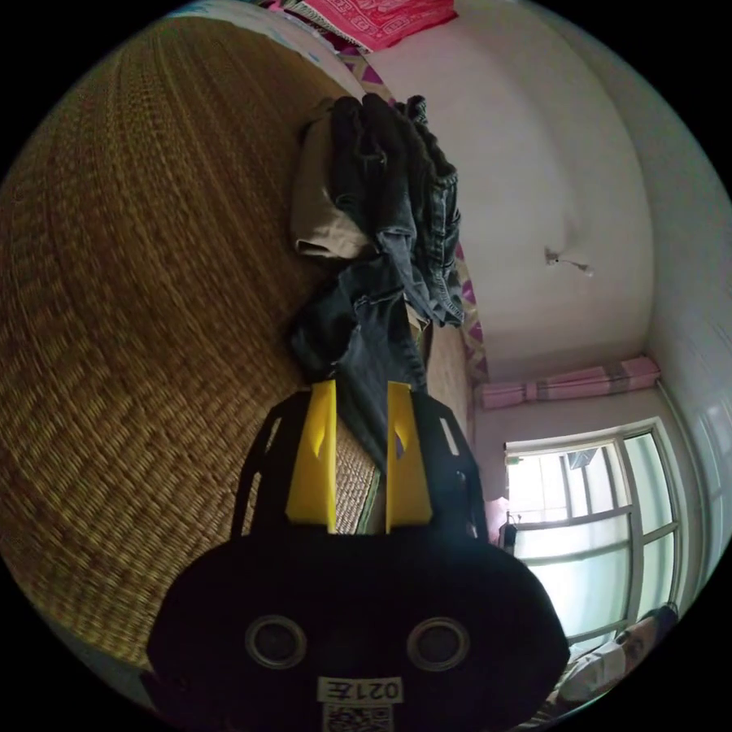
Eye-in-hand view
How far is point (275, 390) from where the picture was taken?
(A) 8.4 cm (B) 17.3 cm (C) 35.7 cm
B
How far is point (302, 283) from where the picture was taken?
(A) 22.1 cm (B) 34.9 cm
A
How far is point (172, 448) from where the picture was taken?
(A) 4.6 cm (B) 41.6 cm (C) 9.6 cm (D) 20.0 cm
C
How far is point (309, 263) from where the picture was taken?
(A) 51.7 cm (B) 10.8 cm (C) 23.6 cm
C
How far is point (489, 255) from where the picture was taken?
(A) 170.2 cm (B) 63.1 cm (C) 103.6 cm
A
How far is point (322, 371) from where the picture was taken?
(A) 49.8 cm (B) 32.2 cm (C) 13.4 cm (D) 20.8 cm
D
